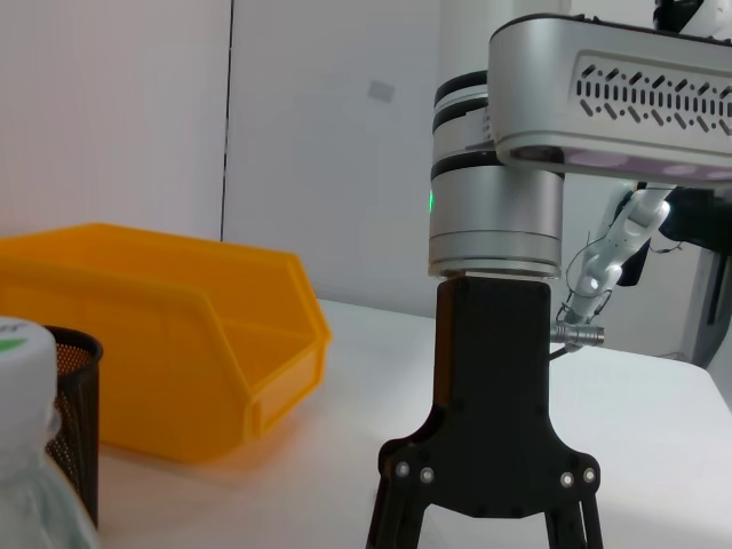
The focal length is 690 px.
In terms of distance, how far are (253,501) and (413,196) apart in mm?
509

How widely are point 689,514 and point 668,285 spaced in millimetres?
2045

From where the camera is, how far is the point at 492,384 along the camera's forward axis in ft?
0.751

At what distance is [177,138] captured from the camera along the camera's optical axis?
2.580 feet

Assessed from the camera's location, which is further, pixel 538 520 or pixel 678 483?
pixel 678 483

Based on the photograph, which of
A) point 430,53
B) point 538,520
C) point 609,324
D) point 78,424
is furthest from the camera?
point 609,324

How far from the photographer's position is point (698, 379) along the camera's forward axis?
2.316 ft

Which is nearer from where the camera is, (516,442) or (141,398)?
(516,442)

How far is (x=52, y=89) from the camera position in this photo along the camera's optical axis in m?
0.587

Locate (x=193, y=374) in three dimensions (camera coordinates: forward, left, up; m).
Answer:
(0.419, 0.099, -0.058)

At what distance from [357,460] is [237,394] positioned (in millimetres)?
111

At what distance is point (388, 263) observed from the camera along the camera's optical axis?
0.871 m

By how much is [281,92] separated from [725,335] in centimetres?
159.5

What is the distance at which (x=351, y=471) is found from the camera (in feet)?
1.498

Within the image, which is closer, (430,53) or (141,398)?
(141,398)

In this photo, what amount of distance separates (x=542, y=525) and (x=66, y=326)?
316mm

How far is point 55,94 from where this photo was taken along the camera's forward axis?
59.3 cm

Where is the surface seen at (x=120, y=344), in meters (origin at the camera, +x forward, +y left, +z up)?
(0.433, 0.147, -0.042)

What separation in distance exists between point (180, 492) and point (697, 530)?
12.28 inches

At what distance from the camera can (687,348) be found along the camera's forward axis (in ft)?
6.853

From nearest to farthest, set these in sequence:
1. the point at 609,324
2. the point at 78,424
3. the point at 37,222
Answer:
the point at 78,424 < the point at 37,222 < the point at 609,324

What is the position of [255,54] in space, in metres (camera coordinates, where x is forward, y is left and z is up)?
(0.863, 0.127, 0.275)

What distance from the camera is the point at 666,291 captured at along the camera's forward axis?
91.45 inches
